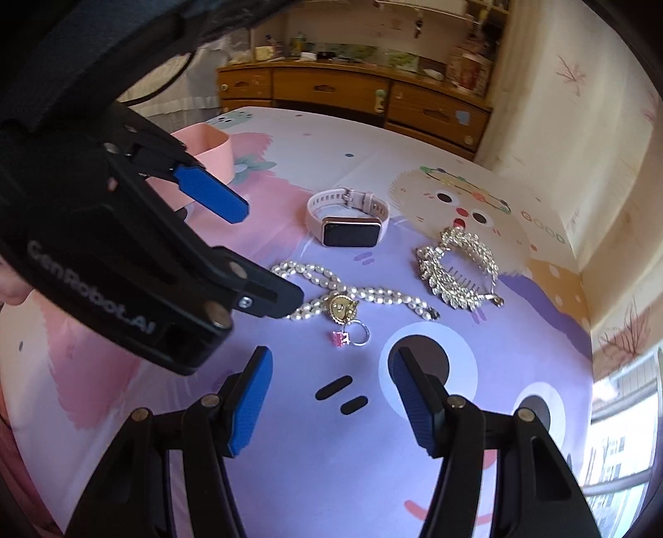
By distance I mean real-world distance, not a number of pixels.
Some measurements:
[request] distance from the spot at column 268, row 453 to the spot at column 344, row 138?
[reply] That's roughly 37.5 cm.
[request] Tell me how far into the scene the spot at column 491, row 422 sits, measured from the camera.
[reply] Its depth is about 6.3 cm.
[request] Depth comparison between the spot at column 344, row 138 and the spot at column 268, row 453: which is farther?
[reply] My answer is the spot at column 344, row 138.
